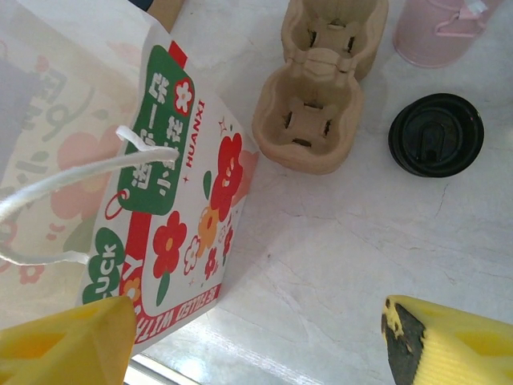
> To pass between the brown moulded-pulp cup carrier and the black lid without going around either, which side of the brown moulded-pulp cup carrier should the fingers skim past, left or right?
right
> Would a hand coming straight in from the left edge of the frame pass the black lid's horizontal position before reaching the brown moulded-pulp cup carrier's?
no
